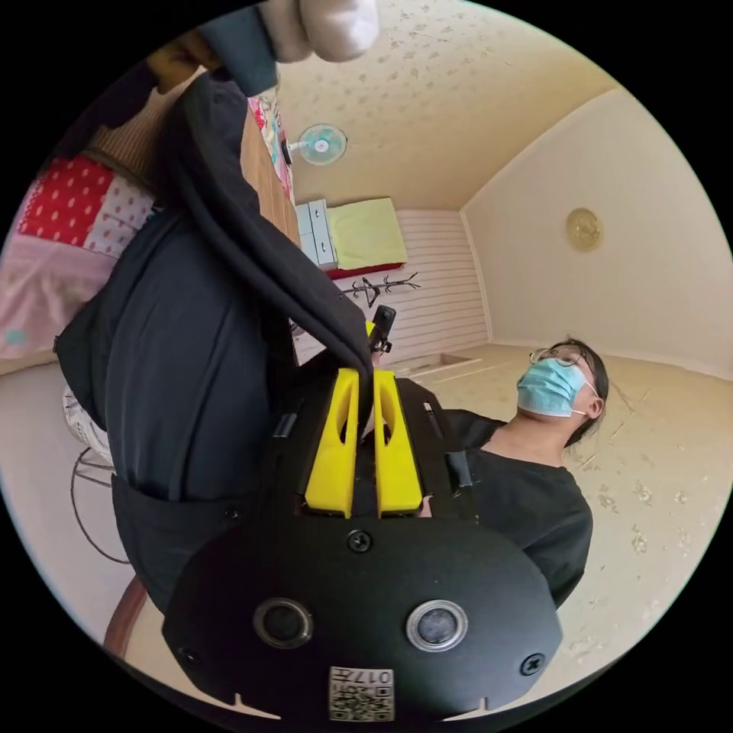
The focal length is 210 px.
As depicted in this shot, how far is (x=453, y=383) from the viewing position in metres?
2.263

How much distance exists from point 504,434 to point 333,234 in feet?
11.930

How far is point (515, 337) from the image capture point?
355.7cm

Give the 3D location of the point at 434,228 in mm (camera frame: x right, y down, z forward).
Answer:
(1268, -2900, 3606)

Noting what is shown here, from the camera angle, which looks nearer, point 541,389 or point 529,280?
point 541,389

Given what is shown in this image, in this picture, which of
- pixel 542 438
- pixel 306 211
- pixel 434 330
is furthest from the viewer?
pixel 434 330

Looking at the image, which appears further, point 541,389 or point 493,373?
point 493,373

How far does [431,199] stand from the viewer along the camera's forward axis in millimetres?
3170

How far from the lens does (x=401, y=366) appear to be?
4.087m

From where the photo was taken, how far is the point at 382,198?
2.983m

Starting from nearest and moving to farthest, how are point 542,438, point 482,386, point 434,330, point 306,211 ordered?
1. point 542,438
2. point 482,386
3. point 306,211
4. point 434,330

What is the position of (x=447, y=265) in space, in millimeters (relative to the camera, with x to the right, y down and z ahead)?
(1529, -2174, 3819)

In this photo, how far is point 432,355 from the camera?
4.210 metres

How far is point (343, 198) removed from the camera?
9.257 feet

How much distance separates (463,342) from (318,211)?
143.88 inches

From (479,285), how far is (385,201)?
2.558m

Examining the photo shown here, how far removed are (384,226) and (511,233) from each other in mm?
2205

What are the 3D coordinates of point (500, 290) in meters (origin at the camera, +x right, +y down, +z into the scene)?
(2.514, -1.628, 3.557)

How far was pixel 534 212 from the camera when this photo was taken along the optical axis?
2093 millimetres

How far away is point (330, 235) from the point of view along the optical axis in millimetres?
2905

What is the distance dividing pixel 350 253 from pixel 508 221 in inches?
110.07

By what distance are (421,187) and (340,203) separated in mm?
1412

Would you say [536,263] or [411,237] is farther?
[411,237]
